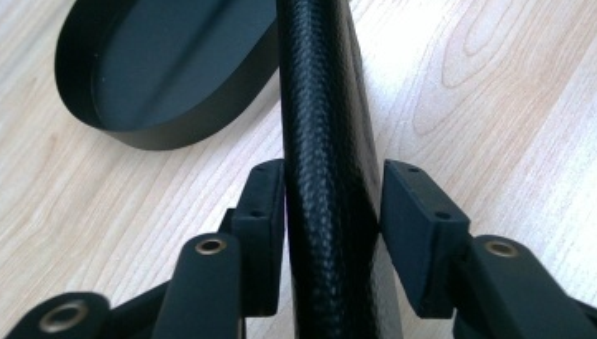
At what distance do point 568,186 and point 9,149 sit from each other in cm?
35.7

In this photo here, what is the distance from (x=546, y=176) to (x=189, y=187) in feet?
0.602

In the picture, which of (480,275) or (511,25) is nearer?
(480,275)

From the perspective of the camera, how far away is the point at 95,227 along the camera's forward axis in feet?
0.734

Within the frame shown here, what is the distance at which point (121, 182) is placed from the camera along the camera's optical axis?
229mm

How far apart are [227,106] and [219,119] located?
1.0 centimetres

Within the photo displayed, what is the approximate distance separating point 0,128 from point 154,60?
143mm

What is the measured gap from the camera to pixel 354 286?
0.081 metres

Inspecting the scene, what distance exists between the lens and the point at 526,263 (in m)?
0.066

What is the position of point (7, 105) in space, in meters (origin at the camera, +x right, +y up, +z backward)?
(-0.235, 0.052, -0.288)

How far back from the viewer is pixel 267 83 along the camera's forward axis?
0.719ft

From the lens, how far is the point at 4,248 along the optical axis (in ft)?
0.790

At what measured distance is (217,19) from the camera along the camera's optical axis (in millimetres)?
246

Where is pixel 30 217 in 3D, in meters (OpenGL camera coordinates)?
(-0.182, -0.033, -0.243)

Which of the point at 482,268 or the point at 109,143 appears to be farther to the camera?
the point at 109,143

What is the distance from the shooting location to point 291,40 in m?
0.113

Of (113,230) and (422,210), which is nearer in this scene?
(422,210)
